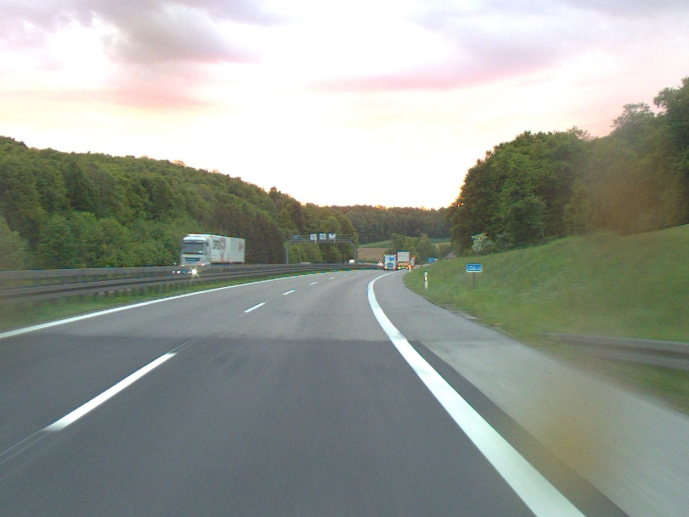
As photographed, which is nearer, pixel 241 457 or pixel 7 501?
pixel 7 501

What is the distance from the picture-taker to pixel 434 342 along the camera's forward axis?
17161mm

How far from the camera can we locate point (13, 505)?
5.70 m

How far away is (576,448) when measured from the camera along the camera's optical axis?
752cm

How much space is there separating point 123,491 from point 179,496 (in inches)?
15.8

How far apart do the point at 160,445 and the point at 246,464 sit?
1044 millimetres

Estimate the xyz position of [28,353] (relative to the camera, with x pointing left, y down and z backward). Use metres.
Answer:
(5.22, 1.51, -14.59)

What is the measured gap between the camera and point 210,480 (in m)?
6.34

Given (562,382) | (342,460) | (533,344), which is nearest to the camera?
(342,460)

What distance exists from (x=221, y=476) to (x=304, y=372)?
6.07m

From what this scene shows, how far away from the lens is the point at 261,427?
8.27m

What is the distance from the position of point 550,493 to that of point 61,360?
949 cm

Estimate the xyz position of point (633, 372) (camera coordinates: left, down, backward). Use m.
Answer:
(-3.85, 1.45, -11.82)

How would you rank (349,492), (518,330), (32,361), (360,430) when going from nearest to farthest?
(349,492)
(360,430)
(32,361)
(518,330)

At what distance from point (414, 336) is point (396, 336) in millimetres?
397

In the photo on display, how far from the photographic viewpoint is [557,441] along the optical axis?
777 cm

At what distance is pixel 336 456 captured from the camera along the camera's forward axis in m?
7.09

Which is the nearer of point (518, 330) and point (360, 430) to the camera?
point (360, 430)

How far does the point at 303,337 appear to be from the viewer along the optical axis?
18.3 meters

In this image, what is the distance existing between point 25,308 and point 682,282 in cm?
1553

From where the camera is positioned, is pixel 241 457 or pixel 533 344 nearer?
pixel 241 457

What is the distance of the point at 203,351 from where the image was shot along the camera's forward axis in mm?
15099

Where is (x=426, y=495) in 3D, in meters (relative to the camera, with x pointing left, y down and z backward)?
(-0.54, 1.49, -5.85)
